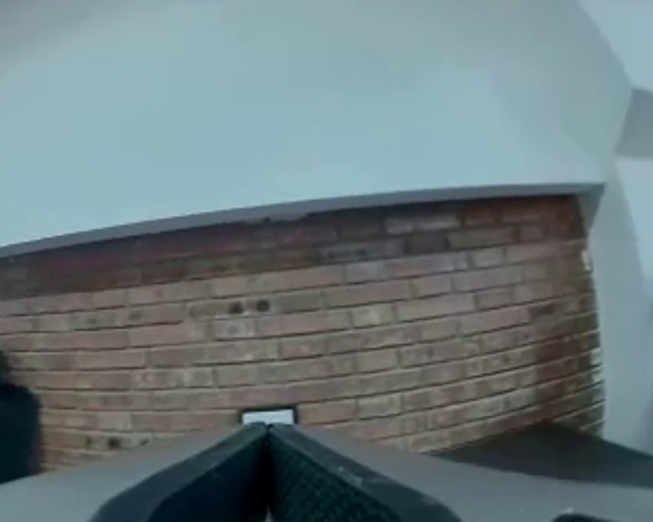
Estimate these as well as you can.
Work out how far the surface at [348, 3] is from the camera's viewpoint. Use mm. 845mm
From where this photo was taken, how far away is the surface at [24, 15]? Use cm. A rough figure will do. 76cm
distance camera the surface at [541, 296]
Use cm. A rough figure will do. 90cm
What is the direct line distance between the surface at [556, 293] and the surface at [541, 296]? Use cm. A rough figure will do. 6cm
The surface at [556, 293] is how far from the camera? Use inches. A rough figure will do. 36in
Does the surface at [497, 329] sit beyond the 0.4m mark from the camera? yes
